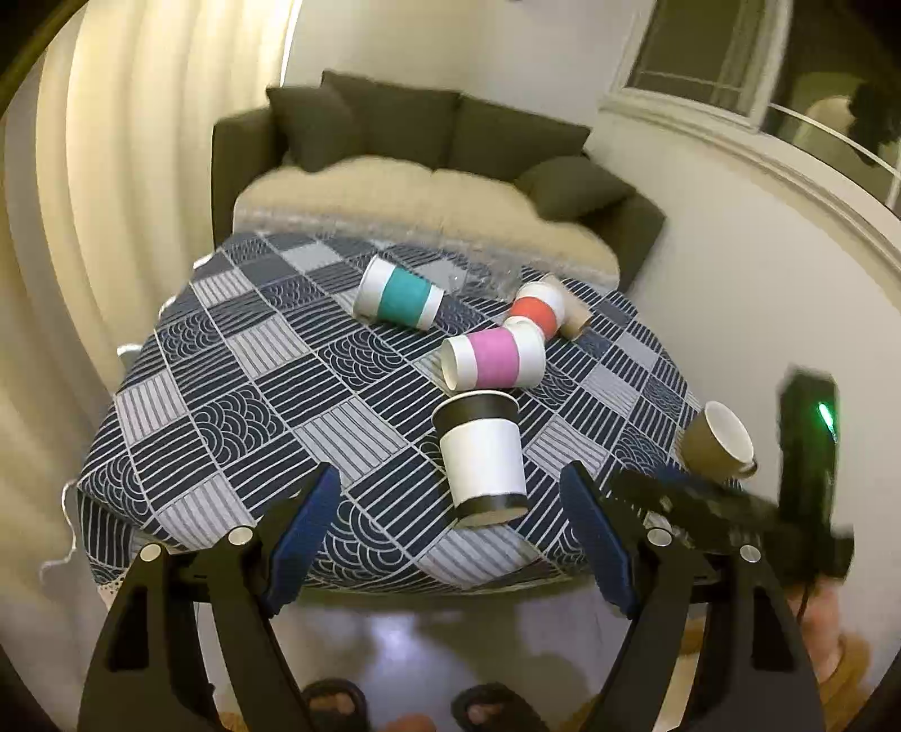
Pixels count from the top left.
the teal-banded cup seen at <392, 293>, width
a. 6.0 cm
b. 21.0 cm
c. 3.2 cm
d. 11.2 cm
a

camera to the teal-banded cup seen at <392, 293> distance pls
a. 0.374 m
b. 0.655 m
a

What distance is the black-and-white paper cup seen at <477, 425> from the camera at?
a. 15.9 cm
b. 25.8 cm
b

